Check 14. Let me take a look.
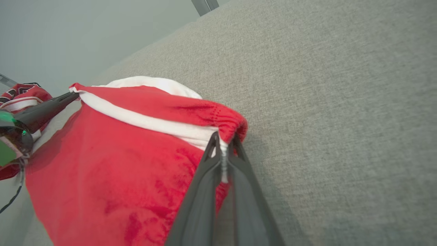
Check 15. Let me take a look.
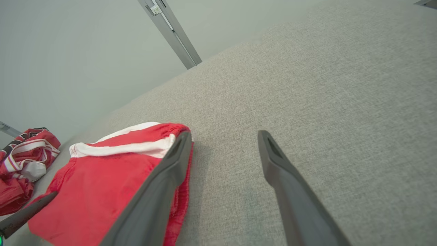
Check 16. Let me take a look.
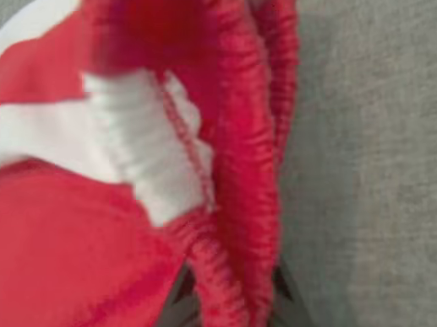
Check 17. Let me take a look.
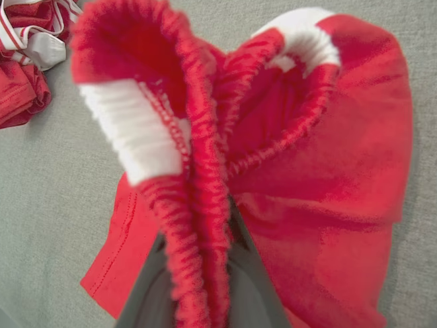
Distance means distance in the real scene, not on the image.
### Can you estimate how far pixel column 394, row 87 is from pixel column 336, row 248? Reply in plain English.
It's about 7.1 centimetres.

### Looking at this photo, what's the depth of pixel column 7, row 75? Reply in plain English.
Somewhere near 30.2 centimetres.

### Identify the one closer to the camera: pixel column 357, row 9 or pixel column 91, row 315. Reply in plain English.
Pixel column 357, row 9 is closer to the camera.

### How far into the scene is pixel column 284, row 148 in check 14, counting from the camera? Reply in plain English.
10.2 centimetres or so.

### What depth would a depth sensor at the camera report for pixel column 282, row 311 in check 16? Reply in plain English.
Estimated at 7.2 centimetres.

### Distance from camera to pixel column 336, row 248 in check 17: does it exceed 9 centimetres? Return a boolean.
True

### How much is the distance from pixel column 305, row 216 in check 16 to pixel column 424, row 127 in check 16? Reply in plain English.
approx 2.8 centimetres

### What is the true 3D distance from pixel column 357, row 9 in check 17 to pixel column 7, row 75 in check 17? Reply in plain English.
Straight line: 30.7 centimetres.

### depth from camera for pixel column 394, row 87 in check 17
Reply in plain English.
Estimated at 14.1 centimetres.

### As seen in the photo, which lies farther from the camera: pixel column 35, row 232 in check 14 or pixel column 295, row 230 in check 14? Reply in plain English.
Pixel column 35, row 232 in check 14 is more distant.

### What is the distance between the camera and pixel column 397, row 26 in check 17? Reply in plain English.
17.2 centimetres from the camera.

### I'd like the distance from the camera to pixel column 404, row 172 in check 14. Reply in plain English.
Around 7.4 centimetres.

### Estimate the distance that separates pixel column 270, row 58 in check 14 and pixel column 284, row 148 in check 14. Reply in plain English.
7.9 centimetres or so.

